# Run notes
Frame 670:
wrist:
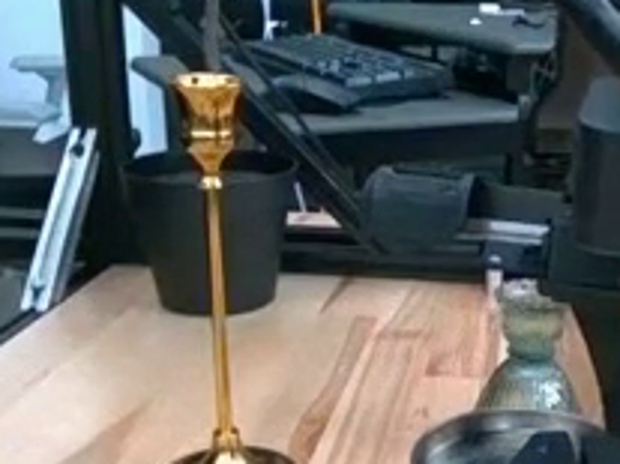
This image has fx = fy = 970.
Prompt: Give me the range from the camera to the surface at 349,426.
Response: The depth is 53.7 cm.

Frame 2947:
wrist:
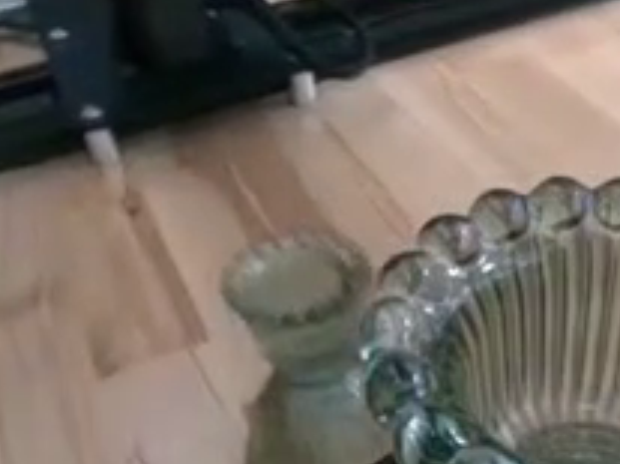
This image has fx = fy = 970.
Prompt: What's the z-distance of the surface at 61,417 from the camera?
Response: 37.7 cm, roughly.

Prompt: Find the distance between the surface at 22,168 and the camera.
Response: Approximately 53.9 cm.

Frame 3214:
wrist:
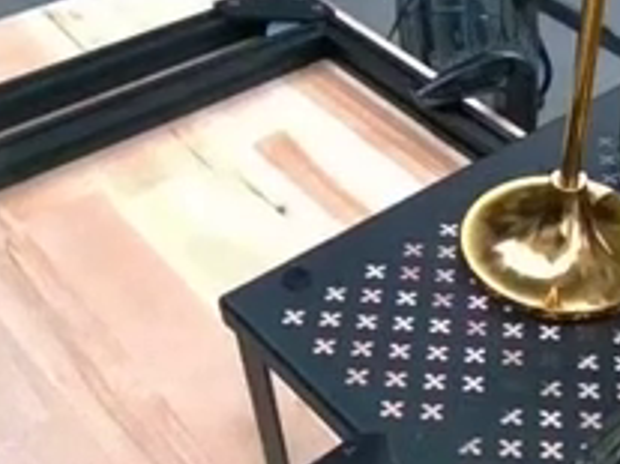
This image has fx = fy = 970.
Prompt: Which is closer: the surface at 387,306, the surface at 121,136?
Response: The surface at 387,306, by the look of it.

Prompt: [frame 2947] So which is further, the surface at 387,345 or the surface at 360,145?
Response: The surface at 360,145 is more distant.

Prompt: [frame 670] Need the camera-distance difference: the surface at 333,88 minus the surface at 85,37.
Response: That's about 43.1 cm.

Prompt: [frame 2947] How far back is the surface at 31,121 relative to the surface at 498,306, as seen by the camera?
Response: 45.9 cm more distance.

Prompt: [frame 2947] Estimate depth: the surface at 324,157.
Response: 49.8 cm from the camera.

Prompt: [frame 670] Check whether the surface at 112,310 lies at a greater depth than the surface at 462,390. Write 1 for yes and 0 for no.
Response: 1

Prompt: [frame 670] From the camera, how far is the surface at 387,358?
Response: The camera is 62.8 cm from the surface at 387,358.

